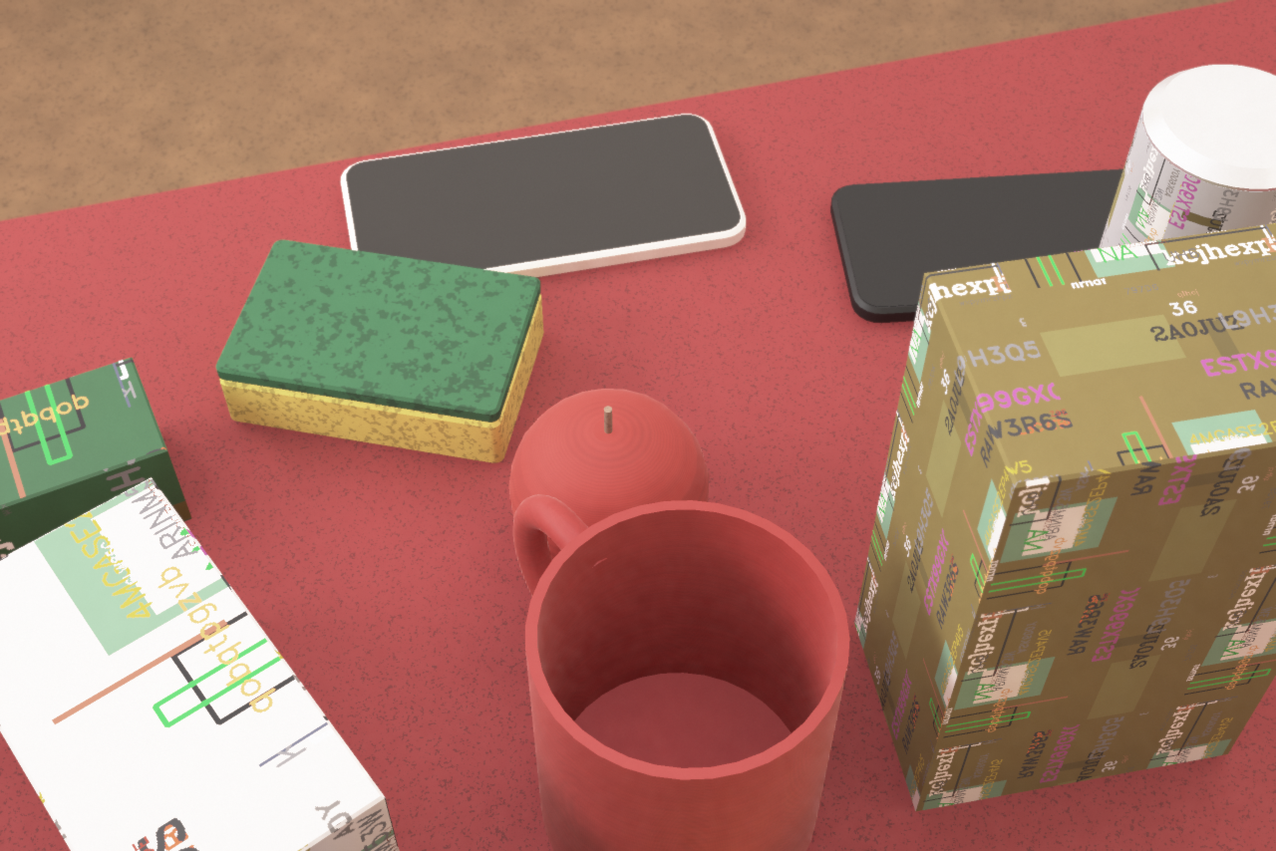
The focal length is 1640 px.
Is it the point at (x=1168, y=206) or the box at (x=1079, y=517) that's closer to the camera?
box at (x=1079, y=517)
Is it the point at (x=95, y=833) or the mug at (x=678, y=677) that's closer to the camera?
point at (x=95, y=833)
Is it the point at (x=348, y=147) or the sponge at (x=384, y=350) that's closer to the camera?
sponge at (x=384, y=350)
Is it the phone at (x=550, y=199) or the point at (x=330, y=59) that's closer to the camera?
phone at (x=550, y=199)
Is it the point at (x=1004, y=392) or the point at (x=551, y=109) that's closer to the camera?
point at (x=1004, y=392)
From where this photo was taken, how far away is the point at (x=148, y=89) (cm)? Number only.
213.1
